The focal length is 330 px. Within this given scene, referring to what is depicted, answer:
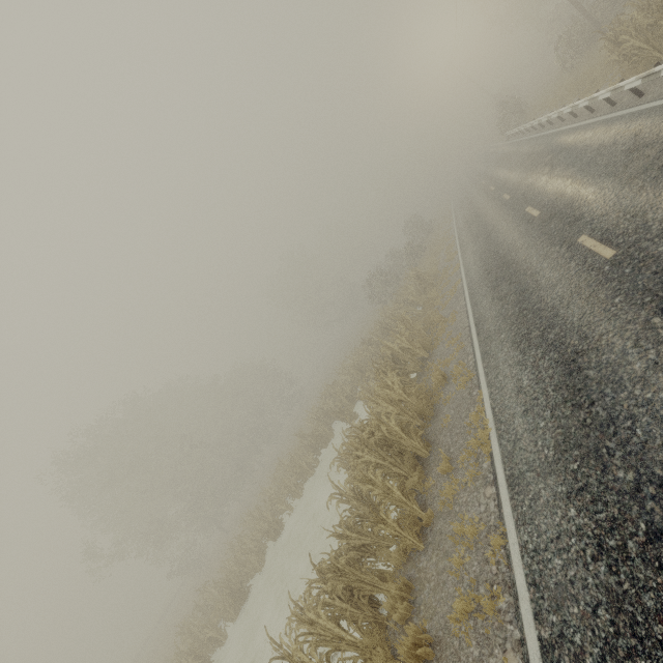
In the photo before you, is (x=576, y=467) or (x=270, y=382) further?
(x=270, y=382)

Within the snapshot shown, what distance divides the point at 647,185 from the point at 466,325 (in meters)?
5.88

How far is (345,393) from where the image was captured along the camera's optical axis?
829 inches

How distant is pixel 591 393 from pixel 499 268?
765 cm

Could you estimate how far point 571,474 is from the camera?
4.46m

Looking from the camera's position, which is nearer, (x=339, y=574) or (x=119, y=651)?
(x=339, y=574)

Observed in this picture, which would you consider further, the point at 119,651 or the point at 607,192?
the point at 119,651

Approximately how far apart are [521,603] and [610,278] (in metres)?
5.54

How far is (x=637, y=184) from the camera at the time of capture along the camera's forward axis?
23.7 feet

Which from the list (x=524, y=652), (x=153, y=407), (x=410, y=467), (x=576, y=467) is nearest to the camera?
(x=524, y=652)

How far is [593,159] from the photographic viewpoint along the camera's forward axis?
33.8ft

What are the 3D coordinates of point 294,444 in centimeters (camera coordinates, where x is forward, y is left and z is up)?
(3106, 345, -1063)

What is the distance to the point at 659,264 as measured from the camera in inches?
207

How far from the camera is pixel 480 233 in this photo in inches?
687

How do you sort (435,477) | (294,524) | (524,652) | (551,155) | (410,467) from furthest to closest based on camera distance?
(294,524) > (551,155) > (410,467) > (435,477) > (524,652)

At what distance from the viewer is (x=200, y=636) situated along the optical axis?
15305mm

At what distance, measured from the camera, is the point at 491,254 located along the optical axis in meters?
13.5

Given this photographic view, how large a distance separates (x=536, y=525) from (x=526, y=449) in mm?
1278

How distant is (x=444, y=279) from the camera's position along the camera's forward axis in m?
19.0
